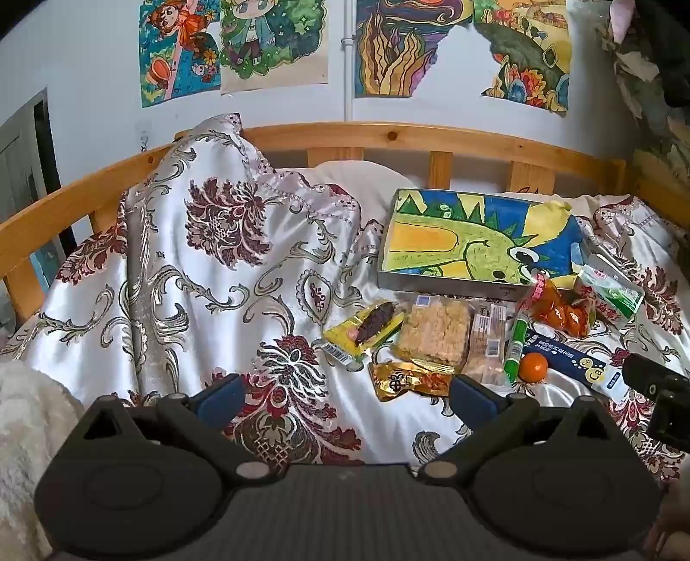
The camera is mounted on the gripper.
How far away from the viewer does the point at (x=518, y=311) sit? [millimetres] Leave out the unit. 383
If you stretched a string from the point at (x=221, y=174) straight to the point at (x=591, y=123), how long would it be? [millimetres] Leave out the unit. 874
Assess if the point at (x=243, y=170) is at a larger distance from the camera than the point at (x=260, y=426). (Y/N) Y.
What's the camera depth reading for the point at (x=82, y=319)? [millimetres] Leave out the unit. 232
Depth estimate for the point at (x=591, y=123), please. [millimetres] Leave out the unit. 543
So how far away from us is the point at (x=399, y=266) in this picture? [millimetres] Leave out the unit. 492
